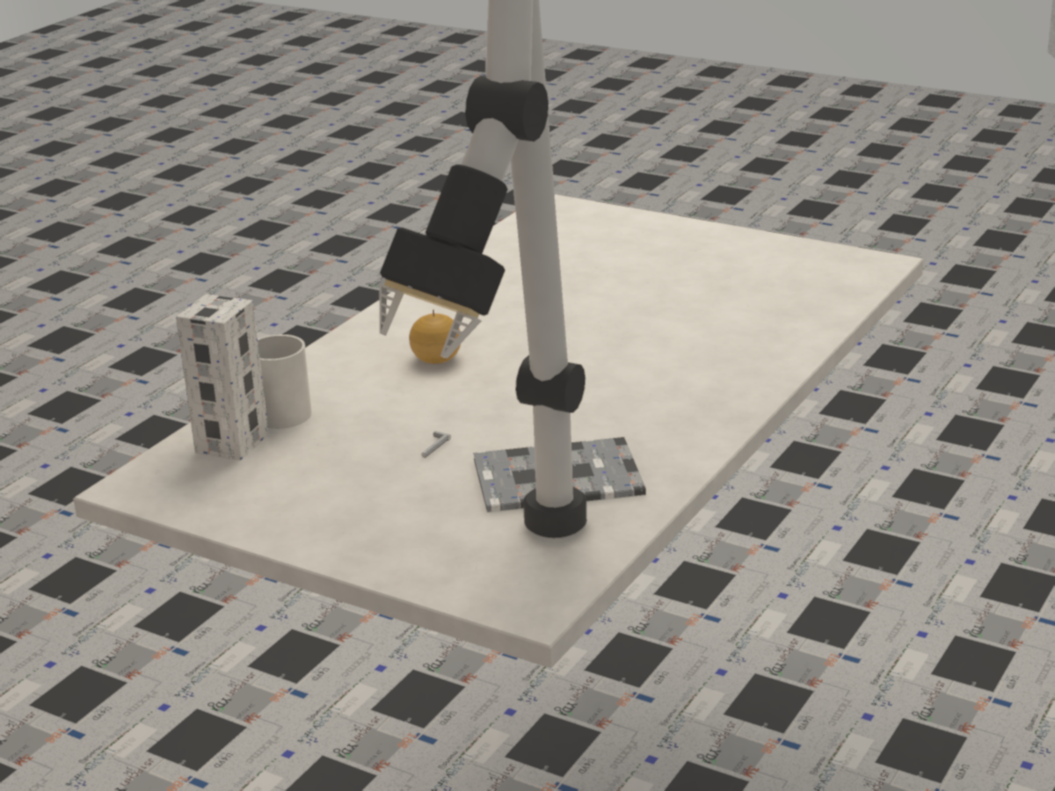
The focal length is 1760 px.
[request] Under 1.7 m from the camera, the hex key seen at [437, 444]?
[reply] no
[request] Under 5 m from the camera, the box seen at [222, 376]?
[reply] yes
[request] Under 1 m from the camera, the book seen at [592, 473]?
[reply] no
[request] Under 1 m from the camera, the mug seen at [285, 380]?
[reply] no
